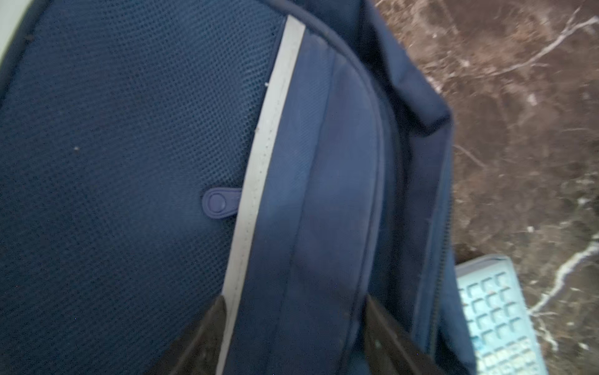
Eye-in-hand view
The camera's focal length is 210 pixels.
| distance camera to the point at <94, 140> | 9 cm. |
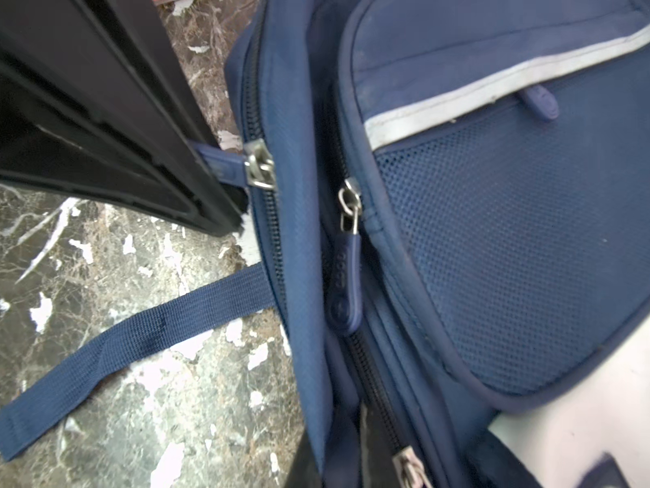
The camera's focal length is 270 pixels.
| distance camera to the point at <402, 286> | 8 cm. |
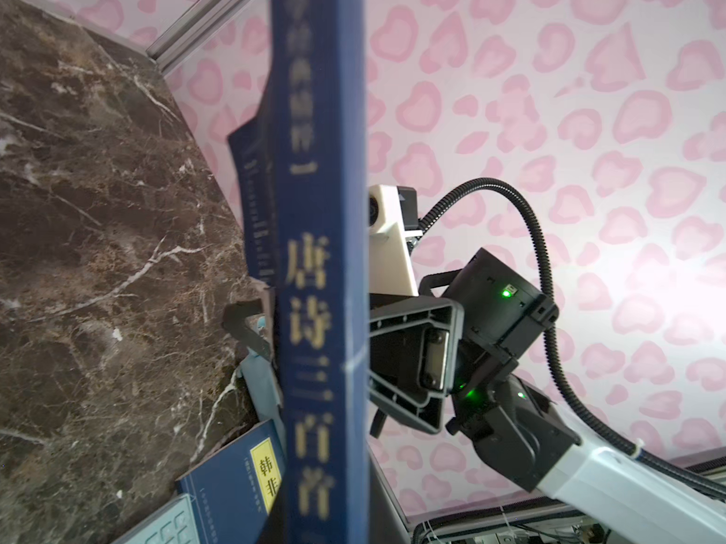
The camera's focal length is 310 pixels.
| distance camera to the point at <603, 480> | 26 cm. |
